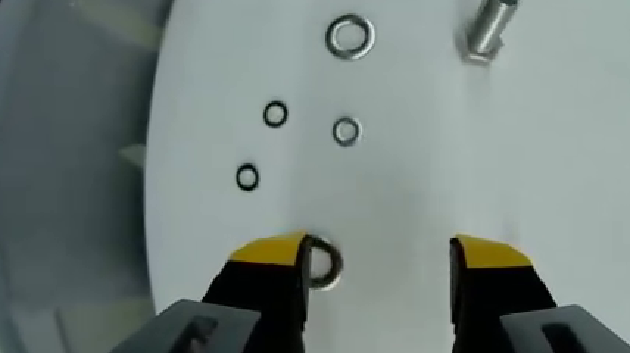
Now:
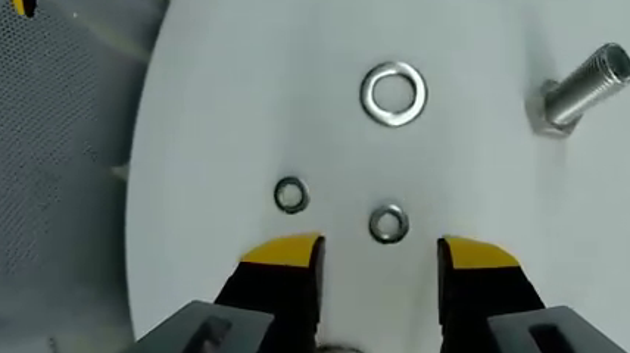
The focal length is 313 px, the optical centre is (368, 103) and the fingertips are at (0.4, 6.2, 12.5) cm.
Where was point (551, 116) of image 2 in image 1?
[473, 46]
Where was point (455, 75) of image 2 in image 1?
[402, 23]
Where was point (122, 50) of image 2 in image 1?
[132, 34]
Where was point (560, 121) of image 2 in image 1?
[482, 49]
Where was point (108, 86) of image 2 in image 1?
[119, 67]
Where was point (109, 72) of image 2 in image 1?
[120, 55]
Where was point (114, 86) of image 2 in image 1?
[124, 66]
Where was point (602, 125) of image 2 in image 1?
[528, 55]
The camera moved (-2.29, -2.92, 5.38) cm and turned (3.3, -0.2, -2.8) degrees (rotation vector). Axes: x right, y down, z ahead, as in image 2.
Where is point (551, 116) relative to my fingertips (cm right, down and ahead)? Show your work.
Same point in image 1: (473, 46)
Lens distortion: too large to triangulate
Depth ≈ 14.1 cm
Right of the camera ≈ 9.4 cm
Down from the camera ≈ 0.7 cm
From the fingertips = (right, down, depth) - fingertips = (9.4, 0.7, 14.1) - (0.4, 6.2, 12.5) = (9.0, -5.5, 1.6) cm
Would closing now pinch that exact spot? no
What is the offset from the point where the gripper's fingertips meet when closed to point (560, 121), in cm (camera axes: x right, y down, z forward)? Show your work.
Same point in image 1: (482, 49)
Lens distortion: too large to triangulate
Depth ≈ 13.9 cm
Right of the camera ≈ 9.8 cm
Down from the camera ≈ 0.9 cm
From the fingertips = (right, down, depth) - fingertips = (9.8, 0.9, 13.9) - (0.4, 6.2, 12.5) = (9.4, -5.3, 1.4) cm
Would closing now pinch that exact spot? no
